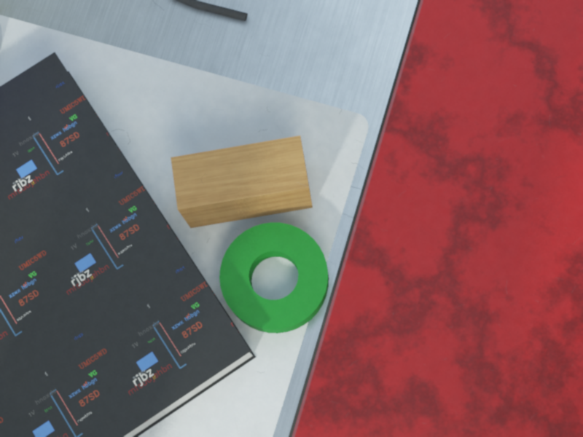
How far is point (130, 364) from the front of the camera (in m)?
0.651

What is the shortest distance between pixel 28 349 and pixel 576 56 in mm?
1012

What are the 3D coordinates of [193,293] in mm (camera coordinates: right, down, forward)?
(-62, 47, 659)

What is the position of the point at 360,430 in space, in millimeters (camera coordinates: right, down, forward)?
(88, 272, 1344)

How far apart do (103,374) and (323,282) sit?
15.0 centimetres

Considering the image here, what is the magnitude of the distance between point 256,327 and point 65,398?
126 mm

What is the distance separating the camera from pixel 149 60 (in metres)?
0.737

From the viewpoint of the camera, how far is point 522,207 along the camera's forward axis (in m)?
1.399

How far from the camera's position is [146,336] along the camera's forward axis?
2.148 feet

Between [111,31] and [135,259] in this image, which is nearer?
[135,259]

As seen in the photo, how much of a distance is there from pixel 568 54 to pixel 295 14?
80.6cm

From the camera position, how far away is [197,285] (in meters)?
0.660

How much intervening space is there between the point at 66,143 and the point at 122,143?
0.154 ft

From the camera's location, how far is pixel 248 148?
2.174 feet

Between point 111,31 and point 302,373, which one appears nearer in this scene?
point 302,373

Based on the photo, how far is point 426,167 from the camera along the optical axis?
55.93 inches

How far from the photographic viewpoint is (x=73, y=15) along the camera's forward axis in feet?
2.460

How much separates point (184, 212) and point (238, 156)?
0.050 meters

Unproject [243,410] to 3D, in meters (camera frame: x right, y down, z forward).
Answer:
(-0.031, 0.124, 0.675)

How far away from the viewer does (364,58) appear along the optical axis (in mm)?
728
